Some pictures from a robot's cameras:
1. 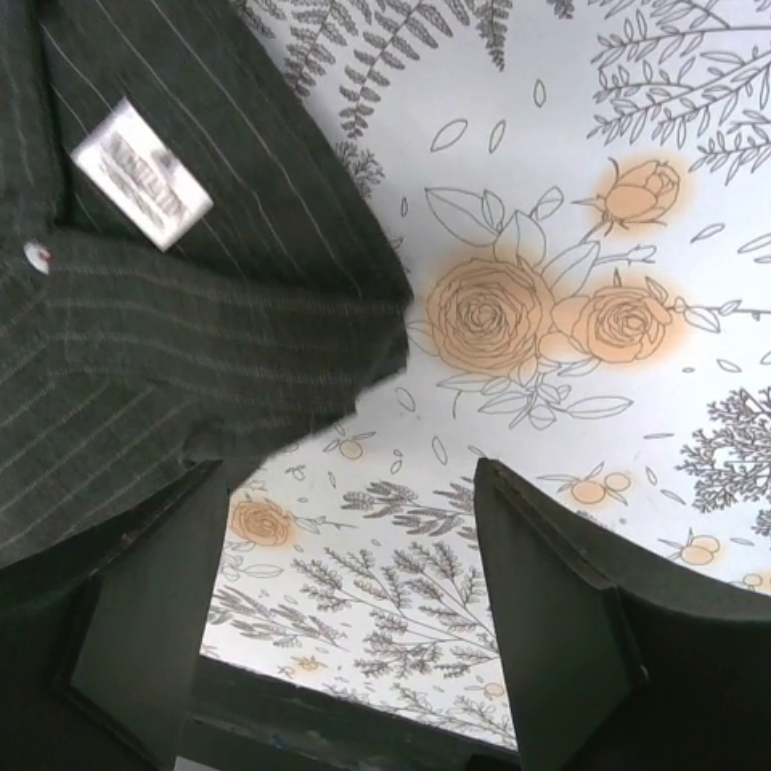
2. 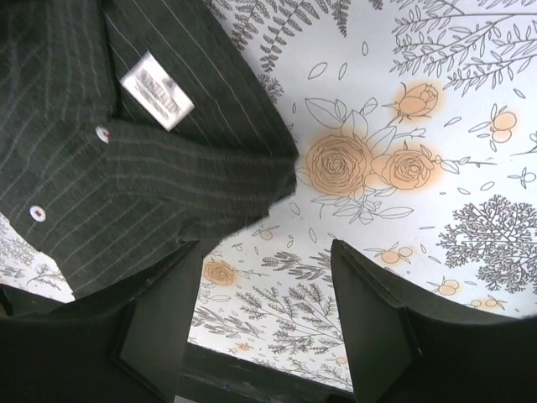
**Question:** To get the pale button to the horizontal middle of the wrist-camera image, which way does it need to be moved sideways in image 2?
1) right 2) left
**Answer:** 1) right

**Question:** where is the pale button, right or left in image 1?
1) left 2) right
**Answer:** 1) left

